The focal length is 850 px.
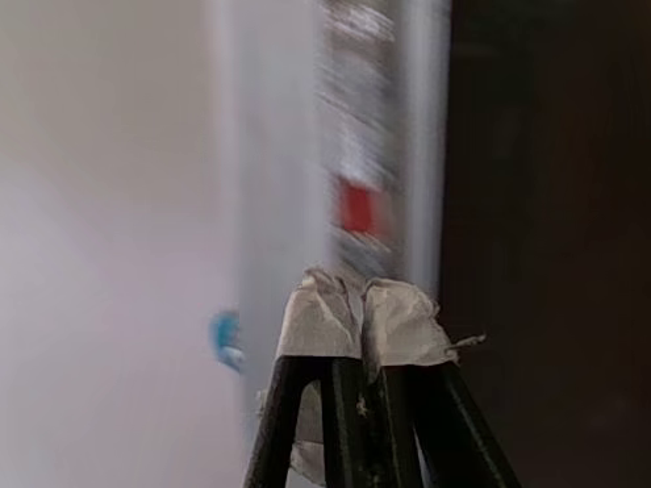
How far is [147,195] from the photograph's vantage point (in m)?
0.573

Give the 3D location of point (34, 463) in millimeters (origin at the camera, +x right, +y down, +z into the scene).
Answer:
(-273, 205, 762)

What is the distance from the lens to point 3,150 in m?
0.631

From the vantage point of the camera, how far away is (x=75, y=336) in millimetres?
666

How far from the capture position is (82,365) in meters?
0.677

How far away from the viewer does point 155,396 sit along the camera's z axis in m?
0.644

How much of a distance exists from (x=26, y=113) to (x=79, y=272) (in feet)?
0.400

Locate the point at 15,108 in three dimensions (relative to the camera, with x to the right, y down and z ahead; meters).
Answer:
(-0.224, -0.097, 0.609)

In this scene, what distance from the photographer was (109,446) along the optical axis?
2.284 feet

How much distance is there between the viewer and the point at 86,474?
0.727 metres

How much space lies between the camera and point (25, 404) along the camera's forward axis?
0.736 m

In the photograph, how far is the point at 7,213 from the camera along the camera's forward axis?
65.4 cm

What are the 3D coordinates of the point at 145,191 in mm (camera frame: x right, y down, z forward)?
(-123, -35, 573)
